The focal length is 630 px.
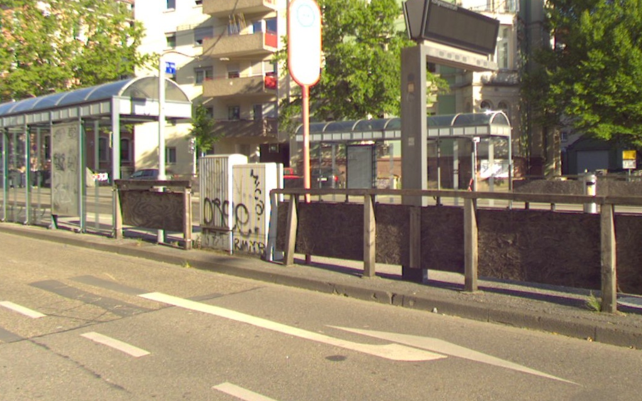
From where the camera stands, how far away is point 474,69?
315 inches

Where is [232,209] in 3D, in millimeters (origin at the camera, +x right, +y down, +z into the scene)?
(-1282, 113, 9350)

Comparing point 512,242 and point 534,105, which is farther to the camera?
point 534,105

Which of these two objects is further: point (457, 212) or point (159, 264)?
point (159, 264)

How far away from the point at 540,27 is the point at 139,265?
34.3 m

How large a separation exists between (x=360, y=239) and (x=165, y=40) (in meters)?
42.8

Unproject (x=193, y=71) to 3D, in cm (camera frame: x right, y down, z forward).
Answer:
(-903, -904, 4538)

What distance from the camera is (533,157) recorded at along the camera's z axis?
3906 centimetres

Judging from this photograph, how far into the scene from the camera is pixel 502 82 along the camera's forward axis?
33.8 meters

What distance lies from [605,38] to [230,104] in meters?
24.7

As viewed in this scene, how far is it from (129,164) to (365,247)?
58.5m

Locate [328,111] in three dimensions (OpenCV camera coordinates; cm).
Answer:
(41, -443, 3175)

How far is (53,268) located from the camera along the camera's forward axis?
30.9 feet

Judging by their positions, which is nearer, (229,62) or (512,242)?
(512,242)

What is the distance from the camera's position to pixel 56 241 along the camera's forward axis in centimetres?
1235

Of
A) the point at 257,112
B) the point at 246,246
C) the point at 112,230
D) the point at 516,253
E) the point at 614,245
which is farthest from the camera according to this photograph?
the point at 257,112

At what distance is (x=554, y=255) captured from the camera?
5748 millimetres

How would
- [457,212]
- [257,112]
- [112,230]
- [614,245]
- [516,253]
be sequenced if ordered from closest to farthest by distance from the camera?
1. [614,245]
2. [516,253]
3. [457,212]
4. [112,230]
5. [257,112]

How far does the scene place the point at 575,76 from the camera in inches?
1123

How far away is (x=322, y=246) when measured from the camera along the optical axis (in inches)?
317

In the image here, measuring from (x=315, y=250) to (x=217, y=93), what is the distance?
3567cm

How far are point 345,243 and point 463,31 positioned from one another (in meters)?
2.91

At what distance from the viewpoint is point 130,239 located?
12.0m
